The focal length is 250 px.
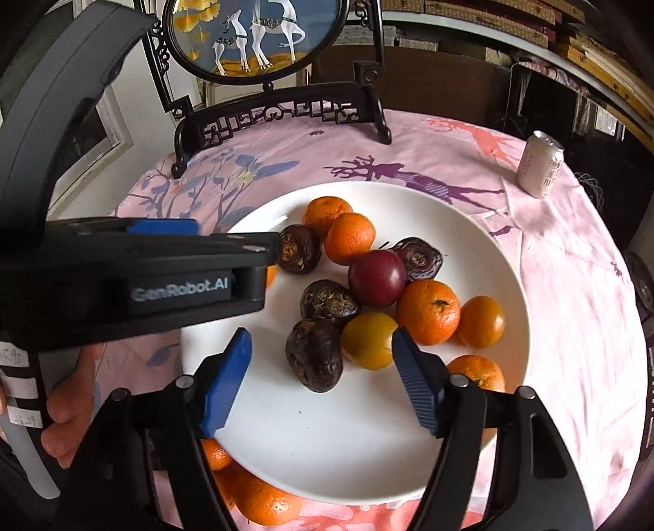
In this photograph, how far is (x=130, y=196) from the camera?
0.352 m

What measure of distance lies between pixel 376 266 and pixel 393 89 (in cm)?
99.1

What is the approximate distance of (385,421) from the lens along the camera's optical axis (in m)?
0.132

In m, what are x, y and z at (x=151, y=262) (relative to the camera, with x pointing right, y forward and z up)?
(-0.040, 0.049, 0.001)

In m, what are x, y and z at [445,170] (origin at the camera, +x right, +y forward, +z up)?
(0.167, 0.299, 0.132)

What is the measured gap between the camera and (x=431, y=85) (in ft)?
2.372

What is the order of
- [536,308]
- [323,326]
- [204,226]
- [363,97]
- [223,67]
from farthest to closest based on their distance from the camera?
[363,97]
[223,67]
[204,226]
[536,308]
[323,326]

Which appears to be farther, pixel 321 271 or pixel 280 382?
pixel 321 271

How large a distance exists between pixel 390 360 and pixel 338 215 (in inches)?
4.18

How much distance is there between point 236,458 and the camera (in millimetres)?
100

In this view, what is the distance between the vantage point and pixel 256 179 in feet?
1.023

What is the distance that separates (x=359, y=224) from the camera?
0.565 feet

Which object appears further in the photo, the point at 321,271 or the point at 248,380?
the point at 321,271

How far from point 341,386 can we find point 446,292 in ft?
0.293

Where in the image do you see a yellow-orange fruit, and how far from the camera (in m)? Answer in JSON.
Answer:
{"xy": [368, 340], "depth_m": 0.137}

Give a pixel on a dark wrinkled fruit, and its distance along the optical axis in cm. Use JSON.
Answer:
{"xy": [313, 354], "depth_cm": 13.3}

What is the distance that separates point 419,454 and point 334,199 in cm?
19.9

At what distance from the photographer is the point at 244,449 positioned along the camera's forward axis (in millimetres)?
108

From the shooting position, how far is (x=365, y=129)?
395mm
